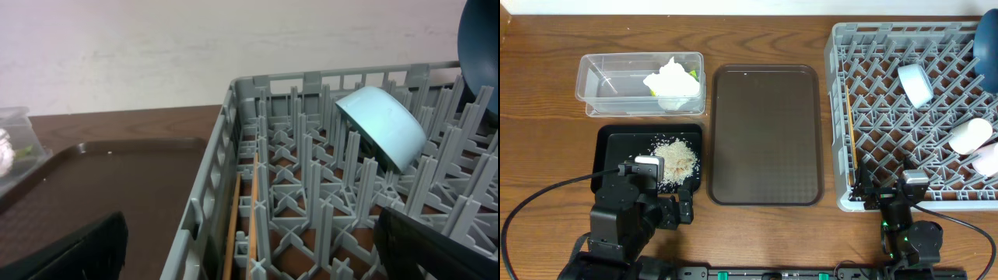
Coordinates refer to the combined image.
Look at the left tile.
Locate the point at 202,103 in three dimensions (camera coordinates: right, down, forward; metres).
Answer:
(-0.108, -0.086, 0.611)

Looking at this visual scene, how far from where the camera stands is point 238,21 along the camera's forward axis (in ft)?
1.684

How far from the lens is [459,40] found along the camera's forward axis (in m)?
0.385

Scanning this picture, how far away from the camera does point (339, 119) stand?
332mm

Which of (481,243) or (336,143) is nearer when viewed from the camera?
(481,243)

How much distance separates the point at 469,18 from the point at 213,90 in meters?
0.471

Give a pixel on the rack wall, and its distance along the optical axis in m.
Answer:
(226, 155), 0.326 m

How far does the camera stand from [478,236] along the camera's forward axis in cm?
24.6

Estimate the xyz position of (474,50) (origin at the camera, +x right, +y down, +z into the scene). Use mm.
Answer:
(353, -137, 387)

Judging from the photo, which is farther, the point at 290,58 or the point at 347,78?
the point at 290,58

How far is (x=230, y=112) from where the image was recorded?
1.292ft

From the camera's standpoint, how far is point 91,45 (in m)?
0.565

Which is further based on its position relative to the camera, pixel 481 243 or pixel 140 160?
pixel 140 160

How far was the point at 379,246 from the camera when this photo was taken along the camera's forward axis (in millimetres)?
86

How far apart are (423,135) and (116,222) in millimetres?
321

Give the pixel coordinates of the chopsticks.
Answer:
[254,202]

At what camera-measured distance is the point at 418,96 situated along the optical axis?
1.456ft

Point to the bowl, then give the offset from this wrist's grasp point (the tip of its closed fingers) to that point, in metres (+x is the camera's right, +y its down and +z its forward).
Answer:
(385,128), offset (0.152, -0.046, 0.180)

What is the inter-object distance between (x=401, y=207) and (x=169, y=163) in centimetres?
33.8

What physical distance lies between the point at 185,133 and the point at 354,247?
36.4cm
